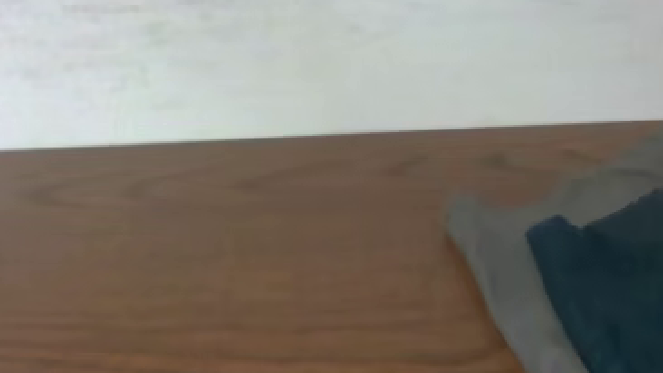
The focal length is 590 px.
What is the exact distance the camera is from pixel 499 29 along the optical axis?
0.559 meters

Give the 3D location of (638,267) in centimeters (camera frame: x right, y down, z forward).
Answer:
(18.2, 4.8, 33.0)

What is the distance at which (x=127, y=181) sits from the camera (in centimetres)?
56.4

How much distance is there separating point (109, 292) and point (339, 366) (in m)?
0.181

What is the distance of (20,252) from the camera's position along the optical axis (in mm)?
472

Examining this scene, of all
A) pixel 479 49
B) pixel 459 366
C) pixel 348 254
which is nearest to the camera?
pixel 459 366

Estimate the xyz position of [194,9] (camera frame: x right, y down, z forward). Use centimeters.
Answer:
(-12.7, -16.7, 58.0)

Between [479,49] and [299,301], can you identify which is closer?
[299,301]

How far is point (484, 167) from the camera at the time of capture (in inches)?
20.34

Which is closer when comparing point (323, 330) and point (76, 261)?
point (323, 330)

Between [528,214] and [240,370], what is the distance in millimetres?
237

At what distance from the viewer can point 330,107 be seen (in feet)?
2.015

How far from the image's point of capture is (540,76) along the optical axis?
577mm

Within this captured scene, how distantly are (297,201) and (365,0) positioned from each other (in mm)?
206

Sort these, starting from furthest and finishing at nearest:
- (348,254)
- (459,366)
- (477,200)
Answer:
(477,200), (348,254), (459,366)

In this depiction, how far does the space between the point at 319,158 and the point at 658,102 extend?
352 millimetres

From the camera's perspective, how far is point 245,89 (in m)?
0.613

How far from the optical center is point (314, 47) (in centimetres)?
58.6

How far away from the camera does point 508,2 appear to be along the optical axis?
1.792ft

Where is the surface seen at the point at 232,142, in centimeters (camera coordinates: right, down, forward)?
(-10.0, -4.5, 62.3)

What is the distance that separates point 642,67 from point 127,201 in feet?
1.653

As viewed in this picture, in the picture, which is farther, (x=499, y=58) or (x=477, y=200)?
(x=499, y=58)

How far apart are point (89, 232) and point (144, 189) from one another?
7.3 cm
